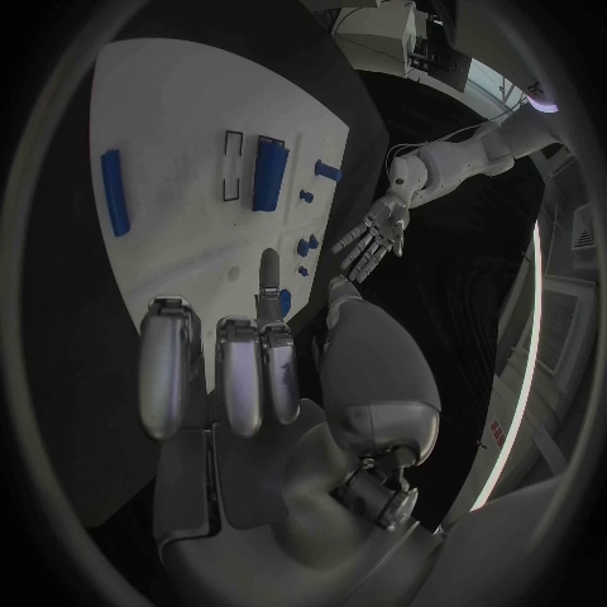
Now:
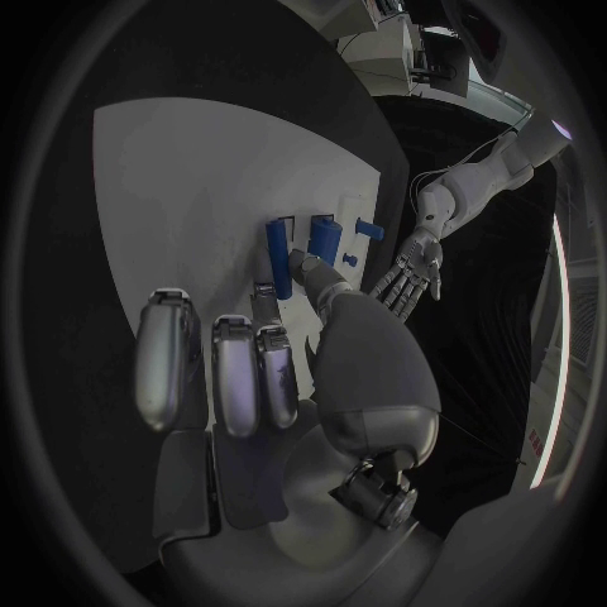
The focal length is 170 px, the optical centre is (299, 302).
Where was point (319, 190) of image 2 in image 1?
[275, 121]
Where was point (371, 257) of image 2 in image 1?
[336, 208]
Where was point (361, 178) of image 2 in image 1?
[326, 127]
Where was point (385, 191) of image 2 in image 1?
[355, 149]
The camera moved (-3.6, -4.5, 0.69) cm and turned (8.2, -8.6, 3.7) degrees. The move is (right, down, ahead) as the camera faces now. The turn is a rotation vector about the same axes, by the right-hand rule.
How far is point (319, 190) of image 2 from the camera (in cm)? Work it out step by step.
In image 1: (275, 121)
Lens distortion: too large to triangulate
Estimated depth ~ 17.6 cm
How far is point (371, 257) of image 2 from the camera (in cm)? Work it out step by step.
In image 1: (336, 208)
Lens distortion: too large to triangulate
Estimated depth ~ 39.2 cm
